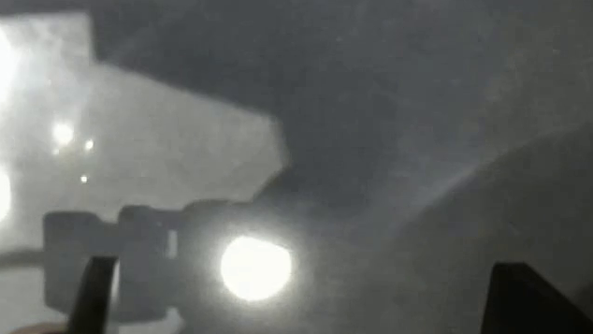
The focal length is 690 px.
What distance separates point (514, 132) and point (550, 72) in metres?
0.02

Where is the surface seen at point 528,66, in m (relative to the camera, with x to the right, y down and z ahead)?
(0.067, -0.029, 0.219)

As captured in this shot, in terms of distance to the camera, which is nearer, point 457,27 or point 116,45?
point 116,45

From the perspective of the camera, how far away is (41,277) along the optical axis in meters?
0.19

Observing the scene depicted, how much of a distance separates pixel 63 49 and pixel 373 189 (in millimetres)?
99

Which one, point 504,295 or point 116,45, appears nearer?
point 504,295

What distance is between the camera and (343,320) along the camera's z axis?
21.7cm

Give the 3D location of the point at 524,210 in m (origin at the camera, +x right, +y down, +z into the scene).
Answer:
(0.069, 0.014, 0.227)

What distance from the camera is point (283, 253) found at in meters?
0.21

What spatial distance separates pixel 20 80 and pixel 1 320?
0.07 metres

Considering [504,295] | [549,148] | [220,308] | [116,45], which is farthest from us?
[549,148]

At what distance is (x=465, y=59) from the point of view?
213 millimetres

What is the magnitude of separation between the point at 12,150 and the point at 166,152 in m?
0.04

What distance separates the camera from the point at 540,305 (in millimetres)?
148

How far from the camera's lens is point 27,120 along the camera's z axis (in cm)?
18.1

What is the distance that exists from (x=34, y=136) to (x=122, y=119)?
0.082 feet

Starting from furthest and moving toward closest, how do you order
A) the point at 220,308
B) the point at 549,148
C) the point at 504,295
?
the point at 549,148 > the point at 220,308 > the point at 504,295

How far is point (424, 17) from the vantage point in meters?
0.21

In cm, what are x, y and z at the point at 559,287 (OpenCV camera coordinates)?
(8.3, 3.9, 23.6)

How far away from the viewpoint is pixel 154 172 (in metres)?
0.19

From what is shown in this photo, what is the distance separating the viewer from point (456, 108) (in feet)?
0.71

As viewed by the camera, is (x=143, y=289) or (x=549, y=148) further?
(x=549, y=148)

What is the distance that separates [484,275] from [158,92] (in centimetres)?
11.8
